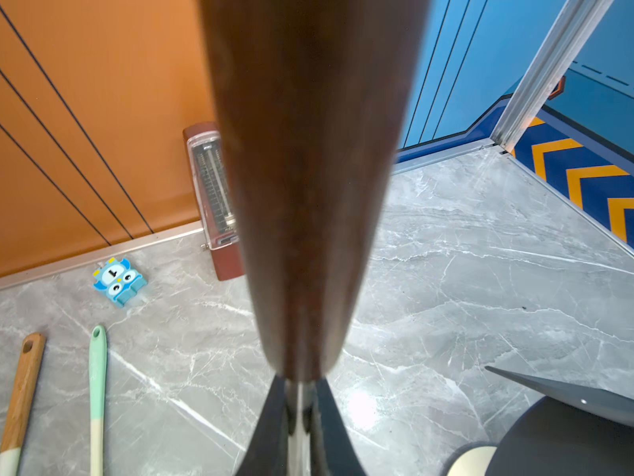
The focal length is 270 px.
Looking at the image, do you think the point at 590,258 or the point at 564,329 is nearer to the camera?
the point at 564,329

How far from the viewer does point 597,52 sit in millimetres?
489

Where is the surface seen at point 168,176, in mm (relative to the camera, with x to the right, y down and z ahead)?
(-237, -91, 406)

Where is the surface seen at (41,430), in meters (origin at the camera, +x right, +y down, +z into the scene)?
(-0.314, 0.205, 0.287)

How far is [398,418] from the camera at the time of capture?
1.026ft

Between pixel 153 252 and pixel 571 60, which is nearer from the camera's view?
pixel 153 252

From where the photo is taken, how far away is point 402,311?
38.5 centimetres

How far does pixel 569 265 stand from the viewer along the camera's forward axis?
441mm

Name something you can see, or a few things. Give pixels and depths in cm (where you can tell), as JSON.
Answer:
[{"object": "brown metronome", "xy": [213, 198], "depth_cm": 32.1}, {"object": "wooden-handled utensil", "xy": [21, 396], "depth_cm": 29.0}, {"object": "brown-handled spatula", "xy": [307, 186]}, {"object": "blue owl toy", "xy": [120, 281], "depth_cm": 37.4}]

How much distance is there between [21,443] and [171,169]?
34.8cm

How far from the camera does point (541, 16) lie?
480mm

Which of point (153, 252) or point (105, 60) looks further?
point (153, 252)

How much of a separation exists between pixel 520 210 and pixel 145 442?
0.653 metres

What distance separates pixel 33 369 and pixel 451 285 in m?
0.567

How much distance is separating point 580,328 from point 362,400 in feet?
1.028

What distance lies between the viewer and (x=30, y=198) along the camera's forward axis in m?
0.345

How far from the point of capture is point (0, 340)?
0.336m

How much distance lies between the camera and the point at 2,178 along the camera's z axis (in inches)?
12.35
